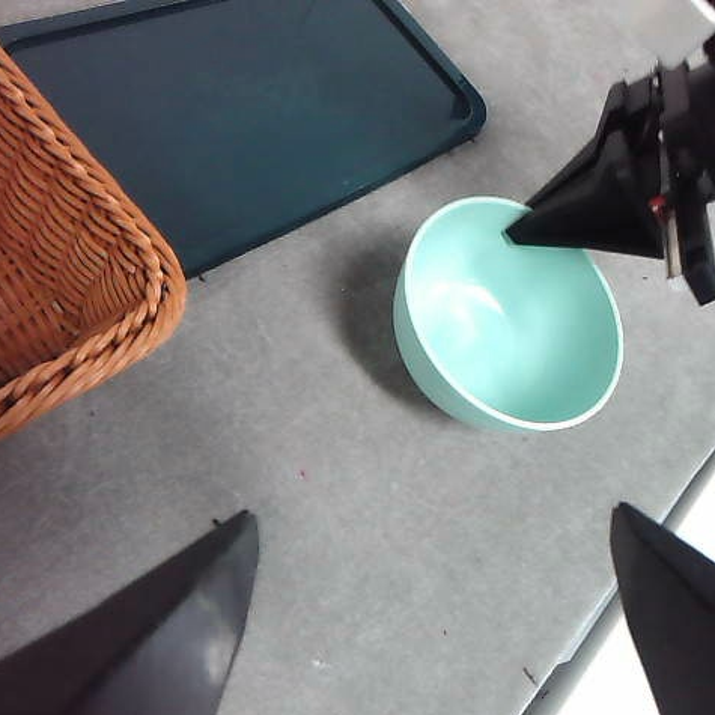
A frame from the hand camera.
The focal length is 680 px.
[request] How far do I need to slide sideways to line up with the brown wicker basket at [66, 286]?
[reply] 6.2 inches left
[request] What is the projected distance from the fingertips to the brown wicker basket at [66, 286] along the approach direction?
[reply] 7.1 inches
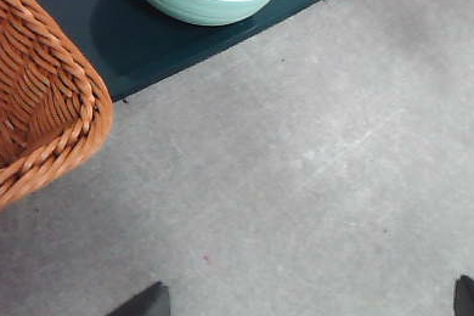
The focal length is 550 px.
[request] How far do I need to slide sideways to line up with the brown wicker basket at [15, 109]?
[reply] 6.3 inches left
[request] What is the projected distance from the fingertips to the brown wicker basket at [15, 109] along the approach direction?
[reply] 7.1 inches
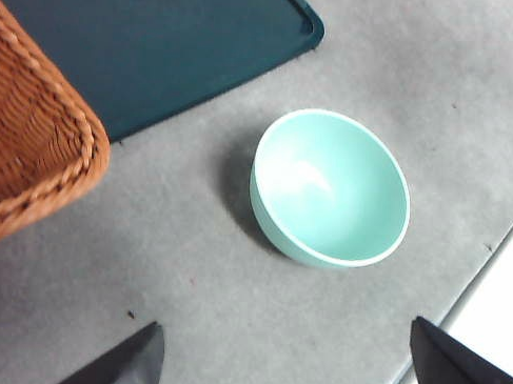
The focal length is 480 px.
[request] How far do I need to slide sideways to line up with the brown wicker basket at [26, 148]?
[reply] 6.2 inches left
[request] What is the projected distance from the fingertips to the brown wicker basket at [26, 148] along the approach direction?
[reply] 7.1 inches
